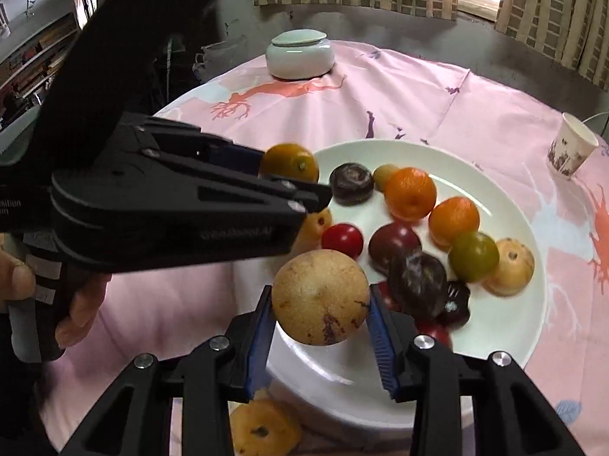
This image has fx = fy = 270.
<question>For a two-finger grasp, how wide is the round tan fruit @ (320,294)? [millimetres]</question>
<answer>41</answer>
